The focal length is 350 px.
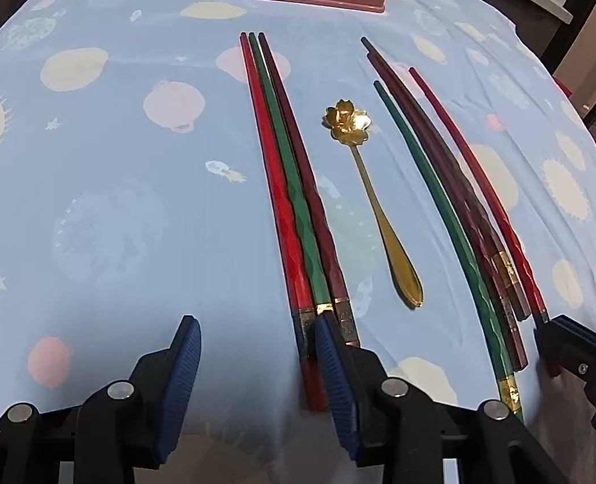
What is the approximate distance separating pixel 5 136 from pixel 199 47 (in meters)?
0.140

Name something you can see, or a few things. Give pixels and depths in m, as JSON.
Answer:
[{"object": "small gold spoon", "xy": [376, 203], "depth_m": 0.172}]

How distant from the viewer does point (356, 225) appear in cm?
16.3

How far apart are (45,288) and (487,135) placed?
0.953 ft

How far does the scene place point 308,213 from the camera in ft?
0.519

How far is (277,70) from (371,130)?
2.81 inches

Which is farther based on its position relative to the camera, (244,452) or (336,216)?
(336,216)

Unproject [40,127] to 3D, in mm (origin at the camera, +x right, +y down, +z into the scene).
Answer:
(-141, -64, 150)

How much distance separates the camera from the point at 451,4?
15.87 inches

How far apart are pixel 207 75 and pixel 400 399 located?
19.7 centimetres

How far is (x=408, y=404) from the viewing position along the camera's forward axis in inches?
2.92

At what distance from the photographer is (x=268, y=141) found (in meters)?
0.175

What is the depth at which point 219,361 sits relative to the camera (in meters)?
0.121

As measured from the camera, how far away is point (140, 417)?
68 millimetres

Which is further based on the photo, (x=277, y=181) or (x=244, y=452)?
(x=277, y=181)

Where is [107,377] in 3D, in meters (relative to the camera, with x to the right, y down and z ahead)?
(-0.067, 0.050, 0.107)

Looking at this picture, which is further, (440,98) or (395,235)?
(440,98)

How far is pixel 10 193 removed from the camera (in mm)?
128
